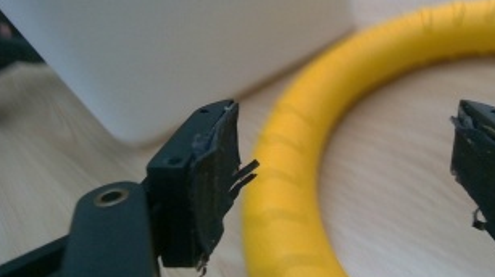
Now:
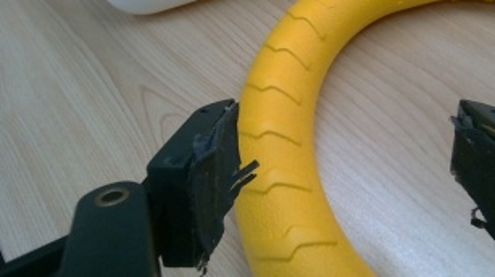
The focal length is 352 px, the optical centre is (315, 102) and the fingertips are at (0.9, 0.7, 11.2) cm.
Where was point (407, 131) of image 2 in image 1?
[411, 188]
